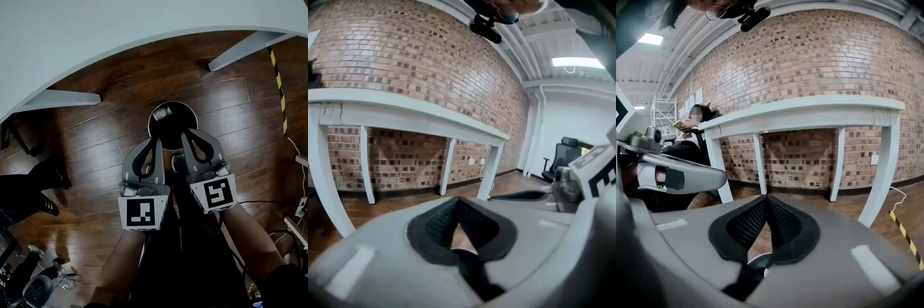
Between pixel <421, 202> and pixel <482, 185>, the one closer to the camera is pixel <482, 185>.
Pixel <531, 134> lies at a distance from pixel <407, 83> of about 2.999 metres.
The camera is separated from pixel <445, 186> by 0.889 metres.
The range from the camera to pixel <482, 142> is 0.362 metres.
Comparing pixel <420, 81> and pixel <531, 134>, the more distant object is pixel <531, 134>.
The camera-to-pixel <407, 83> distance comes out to 0.518 metres.
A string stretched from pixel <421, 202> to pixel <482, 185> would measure 0.589 metres.
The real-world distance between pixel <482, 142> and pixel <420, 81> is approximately 0.713 metres.
